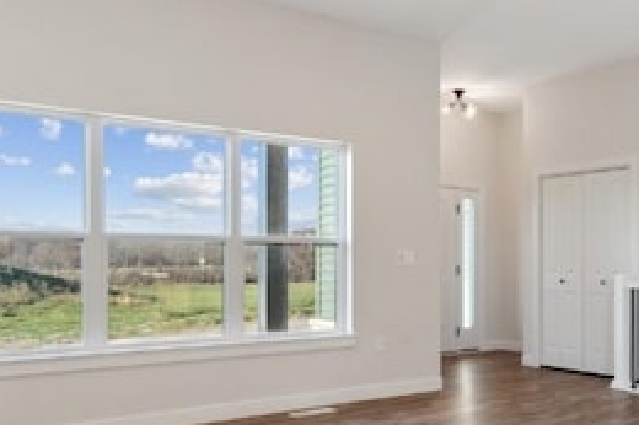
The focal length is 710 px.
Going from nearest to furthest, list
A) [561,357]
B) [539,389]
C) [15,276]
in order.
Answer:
[15,276], [539,389], [561,357]

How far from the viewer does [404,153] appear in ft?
20.0

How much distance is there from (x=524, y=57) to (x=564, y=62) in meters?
0.43

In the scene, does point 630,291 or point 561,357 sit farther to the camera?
point 561,357

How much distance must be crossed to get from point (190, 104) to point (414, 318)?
2.43 m

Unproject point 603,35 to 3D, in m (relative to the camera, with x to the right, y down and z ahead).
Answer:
(2.43, -1.53, 5.81)

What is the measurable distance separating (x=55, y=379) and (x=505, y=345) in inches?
219

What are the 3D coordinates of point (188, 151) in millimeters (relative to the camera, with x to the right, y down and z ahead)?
(-858, -419, 5468)

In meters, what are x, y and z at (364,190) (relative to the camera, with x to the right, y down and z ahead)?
(0.41, -0.17, 5.92)

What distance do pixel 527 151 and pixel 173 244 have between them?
4093 mm

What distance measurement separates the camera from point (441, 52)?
258 inches

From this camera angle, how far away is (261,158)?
18.8 feet

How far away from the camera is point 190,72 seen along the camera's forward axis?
536cm

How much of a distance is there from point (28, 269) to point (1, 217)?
1.12 feet

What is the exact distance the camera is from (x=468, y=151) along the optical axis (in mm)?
8798

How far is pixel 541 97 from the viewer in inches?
295

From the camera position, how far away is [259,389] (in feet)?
17.9

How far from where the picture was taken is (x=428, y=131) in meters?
6.19

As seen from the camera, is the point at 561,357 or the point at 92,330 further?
the point at 561,357

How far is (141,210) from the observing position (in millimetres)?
5297

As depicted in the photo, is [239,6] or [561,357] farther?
[561,357]

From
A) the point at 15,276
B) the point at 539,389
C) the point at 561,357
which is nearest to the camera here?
the point at 15,276

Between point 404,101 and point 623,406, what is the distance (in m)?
3.09
